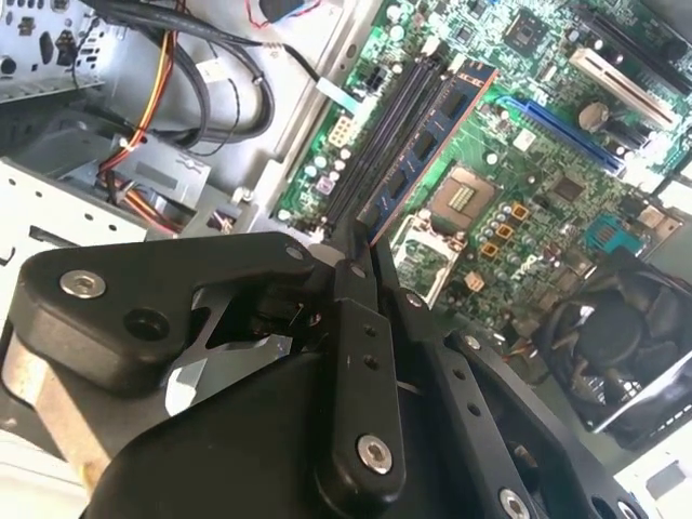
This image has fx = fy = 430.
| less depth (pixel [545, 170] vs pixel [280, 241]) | pixel [280, 241] |
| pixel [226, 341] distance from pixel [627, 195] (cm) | 33.7 |
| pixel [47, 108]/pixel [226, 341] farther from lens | pixel [47, 108] |
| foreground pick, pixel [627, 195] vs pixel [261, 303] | pixel [261, 303] |
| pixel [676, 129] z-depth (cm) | 30.1 |
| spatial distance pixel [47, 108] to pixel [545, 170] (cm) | 32.6 |
